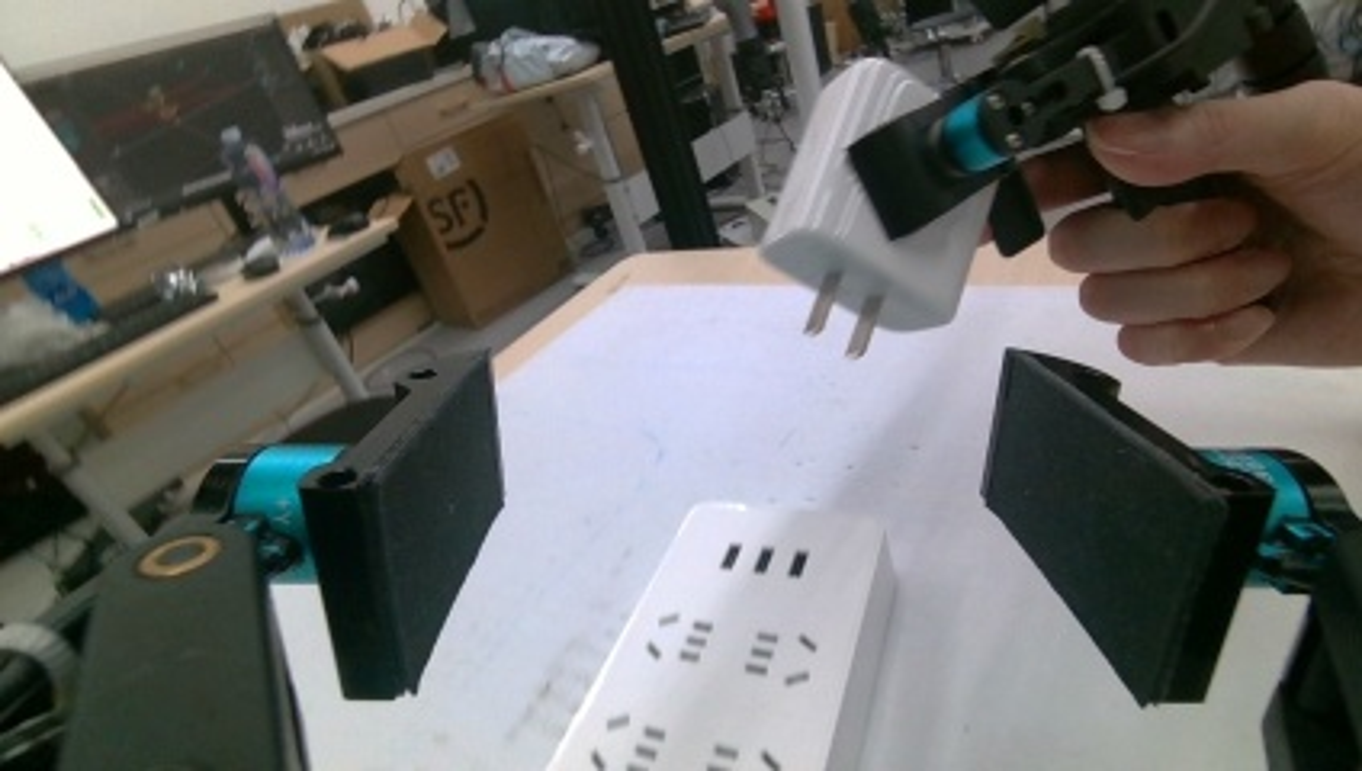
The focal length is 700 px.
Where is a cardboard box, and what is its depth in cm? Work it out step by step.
Position in the image: (480, 239)
Edge pixels: (443, 138), (507, 309)
Span in the image = sqrt((507 - 443)^2 + (309 - 138)^2) = 183 px
Actual span: about 64.9 cm
Depth = focal length * actual span / span in the image = 700 * 64.9 / 183 = 248.3 cm
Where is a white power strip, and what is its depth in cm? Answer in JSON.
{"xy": [734, 682], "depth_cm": 22.9}
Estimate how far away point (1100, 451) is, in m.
0.081
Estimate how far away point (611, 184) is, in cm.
228.3
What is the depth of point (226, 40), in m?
1.498
